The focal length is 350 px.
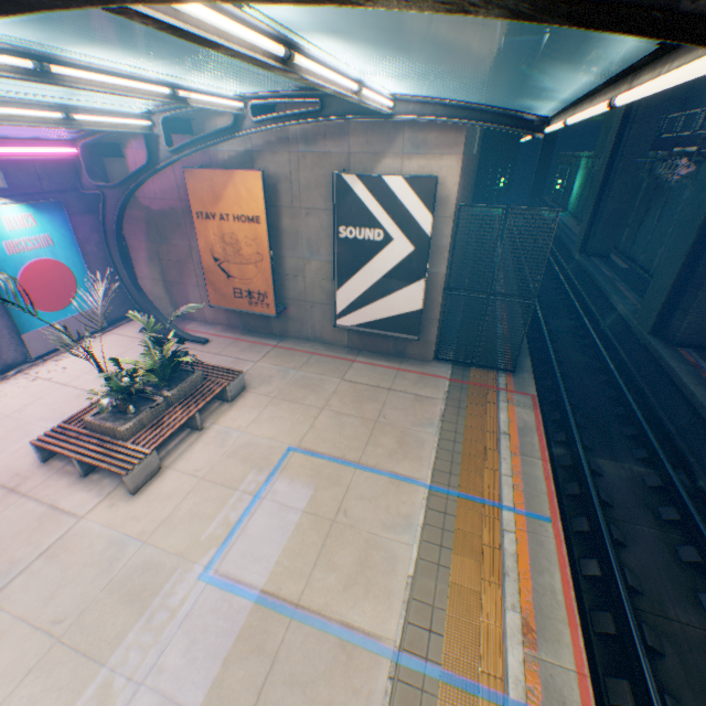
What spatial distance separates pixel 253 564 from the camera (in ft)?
19.4

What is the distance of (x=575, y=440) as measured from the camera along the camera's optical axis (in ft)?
32.5

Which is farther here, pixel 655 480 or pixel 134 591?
pixel 655 480

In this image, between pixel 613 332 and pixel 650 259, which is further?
pixel 650 259

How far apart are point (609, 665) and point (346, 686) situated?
14.9 feet

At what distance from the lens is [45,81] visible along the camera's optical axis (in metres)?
4.64

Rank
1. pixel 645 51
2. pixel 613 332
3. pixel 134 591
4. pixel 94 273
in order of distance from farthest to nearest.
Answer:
pixel 645 51, pixel 613 332, pixel 94 273, pixel 134 591

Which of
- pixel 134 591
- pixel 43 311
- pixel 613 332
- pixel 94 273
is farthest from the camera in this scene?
pixel 613 332

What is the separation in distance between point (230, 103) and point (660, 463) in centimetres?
1394

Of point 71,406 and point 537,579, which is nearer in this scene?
point 537,579

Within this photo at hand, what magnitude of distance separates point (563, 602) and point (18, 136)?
16.7m

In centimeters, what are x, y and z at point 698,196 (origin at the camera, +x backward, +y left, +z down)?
(-1205, -1181, -533)

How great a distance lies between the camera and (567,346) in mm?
15469

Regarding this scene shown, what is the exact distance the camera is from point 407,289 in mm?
9938

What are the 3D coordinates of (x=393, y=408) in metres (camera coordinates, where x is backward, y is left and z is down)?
(-9.57, -1.09, 1.51)

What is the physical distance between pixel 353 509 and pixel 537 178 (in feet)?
210

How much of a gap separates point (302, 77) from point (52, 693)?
8.05 metres

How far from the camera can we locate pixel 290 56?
141 inches

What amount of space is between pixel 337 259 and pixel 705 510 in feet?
36.4

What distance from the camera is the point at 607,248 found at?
23.8 metres

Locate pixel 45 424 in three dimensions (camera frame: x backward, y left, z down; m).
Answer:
(-8.86, 7.71, 1.79)

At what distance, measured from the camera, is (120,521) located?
6.58 meters

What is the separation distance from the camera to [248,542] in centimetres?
626
